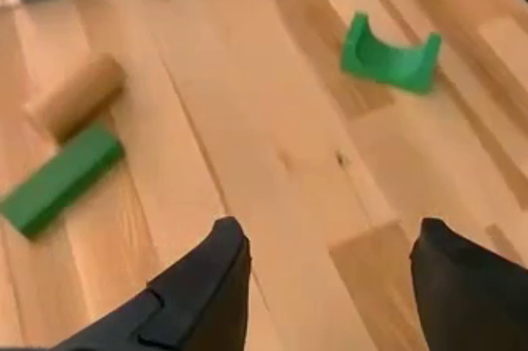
From the image, estimate how long the green bar block at (63, 178) really is. -> approx. 7.2 centimeters
From the image, estimate how long the tan cylinder at (68, 103) really is. -> approx. 6.2 centimeters
Is the tan cylinder at (68, 103) more than 1 centimeter in width? Reply YES or NO. -> YES
